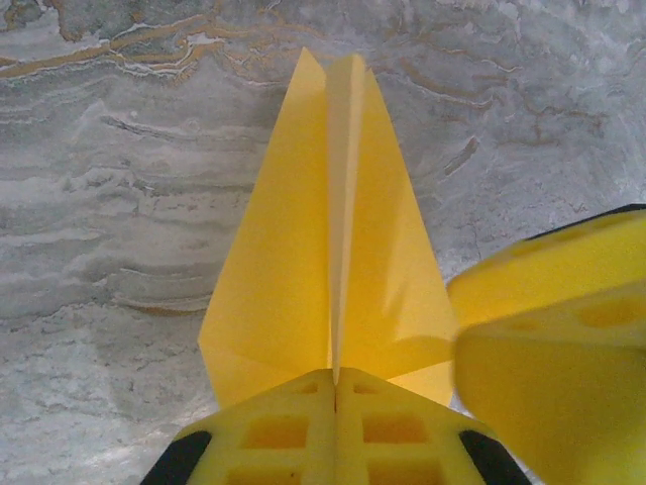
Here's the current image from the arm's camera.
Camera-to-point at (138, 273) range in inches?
Roughly 4.8 inches
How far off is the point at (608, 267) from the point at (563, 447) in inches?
Roughly 2.5 inches
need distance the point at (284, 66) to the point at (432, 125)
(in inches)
Roughly 2.7 inches
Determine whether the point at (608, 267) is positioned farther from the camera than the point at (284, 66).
Nope
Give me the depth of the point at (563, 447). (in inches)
Roughly 2.5 inches
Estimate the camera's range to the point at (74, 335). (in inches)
Roughly 4.6 inches
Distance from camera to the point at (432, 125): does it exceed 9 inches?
Nope
